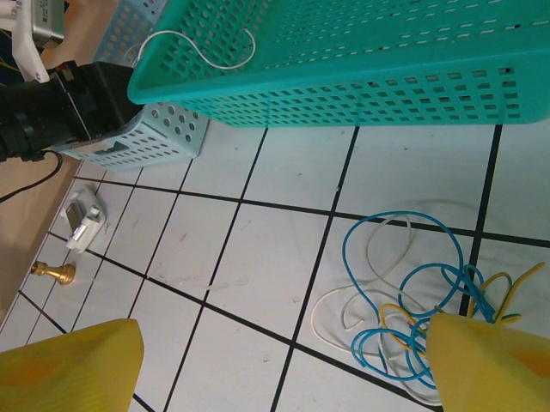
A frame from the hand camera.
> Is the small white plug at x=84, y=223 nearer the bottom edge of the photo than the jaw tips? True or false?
False.
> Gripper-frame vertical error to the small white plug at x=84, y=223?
Down 5.5in.
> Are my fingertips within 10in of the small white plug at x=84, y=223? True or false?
False.
